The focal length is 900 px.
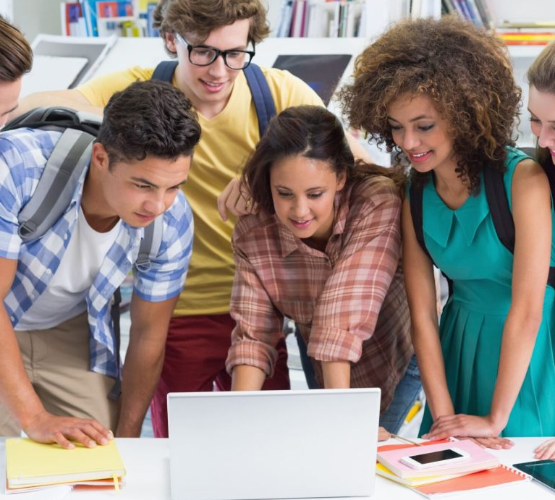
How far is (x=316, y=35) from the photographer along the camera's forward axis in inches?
152

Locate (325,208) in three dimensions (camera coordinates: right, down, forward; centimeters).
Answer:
(10, -8, 183)

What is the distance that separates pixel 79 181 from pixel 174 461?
0.59m

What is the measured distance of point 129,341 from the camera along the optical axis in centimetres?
195

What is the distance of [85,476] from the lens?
148 cm

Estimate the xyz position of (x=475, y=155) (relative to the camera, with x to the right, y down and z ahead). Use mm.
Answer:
(383, -184, 1737)

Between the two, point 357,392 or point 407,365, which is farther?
point 407,365

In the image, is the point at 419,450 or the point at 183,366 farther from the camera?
the point at 183,366

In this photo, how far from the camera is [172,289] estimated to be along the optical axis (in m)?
1.88

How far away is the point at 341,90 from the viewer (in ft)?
6.26

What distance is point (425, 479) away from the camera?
1.50 metres

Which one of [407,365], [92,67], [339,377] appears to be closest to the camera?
[339,377]

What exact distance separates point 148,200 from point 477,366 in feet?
2.51

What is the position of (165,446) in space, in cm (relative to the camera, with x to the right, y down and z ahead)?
(-20, 36, 167)

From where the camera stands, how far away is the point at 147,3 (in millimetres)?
4157

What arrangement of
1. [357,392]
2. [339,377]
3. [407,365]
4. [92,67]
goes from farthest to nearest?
[92,67]
[407,365]
[339,377]
[357,392]

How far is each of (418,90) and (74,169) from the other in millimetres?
662

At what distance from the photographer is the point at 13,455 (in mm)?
1572

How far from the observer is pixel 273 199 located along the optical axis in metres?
1.87

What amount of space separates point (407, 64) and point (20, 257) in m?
0.83

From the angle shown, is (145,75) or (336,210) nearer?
(336,210)

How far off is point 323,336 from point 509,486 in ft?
1.51

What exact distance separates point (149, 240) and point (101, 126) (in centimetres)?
24
